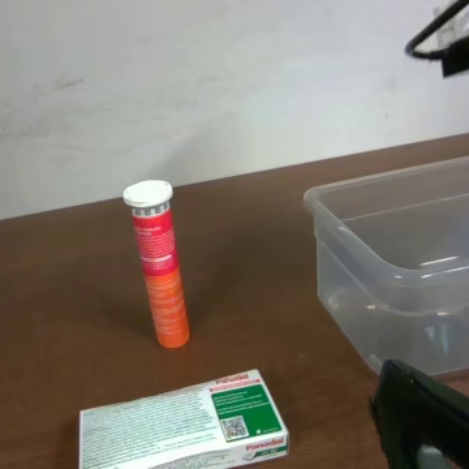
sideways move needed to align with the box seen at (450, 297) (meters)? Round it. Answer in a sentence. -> The side-to-side move that centers the gripper on the box seen at (450, 297) is 0.16 m right.
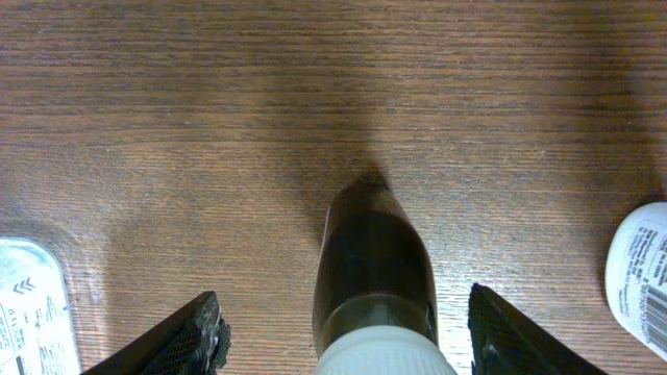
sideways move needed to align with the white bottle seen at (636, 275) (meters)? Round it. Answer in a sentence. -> The side-to-side move that centers the gripper on the white bottle seen at (636, 275) is 0.12 m right.
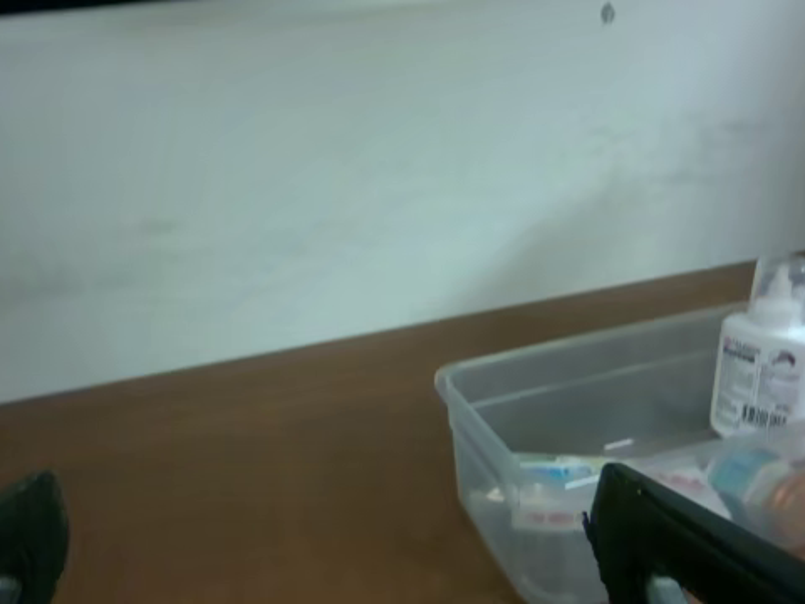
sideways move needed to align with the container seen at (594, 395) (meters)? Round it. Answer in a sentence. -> The side-to-side move that centers the gripper on the container seen at (594, 395) is 0.20 m right.
